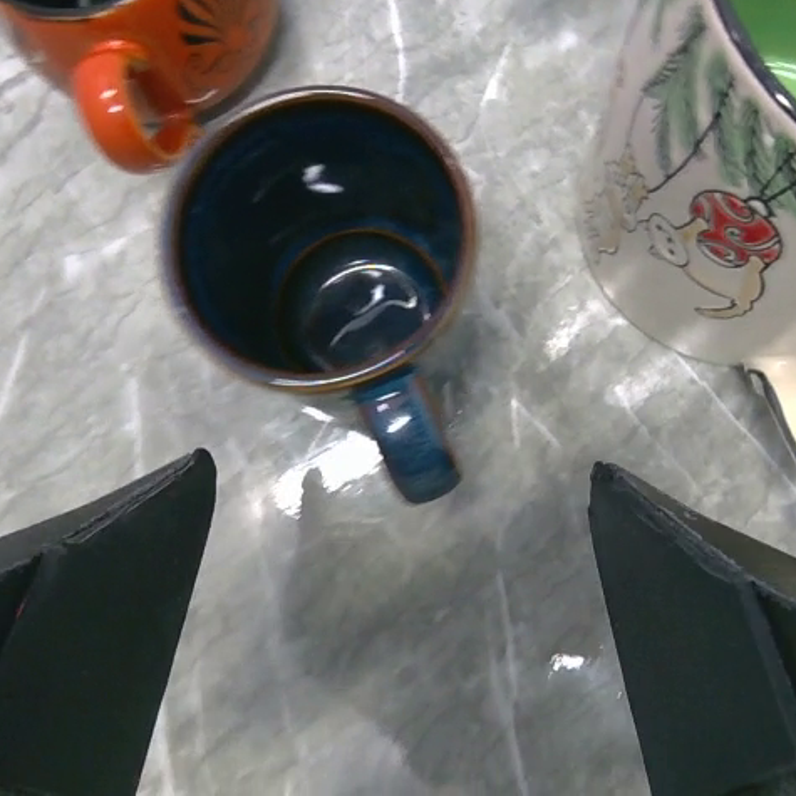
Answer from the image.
In this picture, the orange-red cup near (181, 46) is left of the gripper or right?
(a) right
(b) left
b
Looking at the gripper, is the dark blue cup near (319, 252) off to its left or its right?
(a) right
(b) left
b
Is the dark blue cup near (319, 252) beyond where the jaws end up after a 10 cm advance along their pointing direction?
(a) Yes
(b) No
b
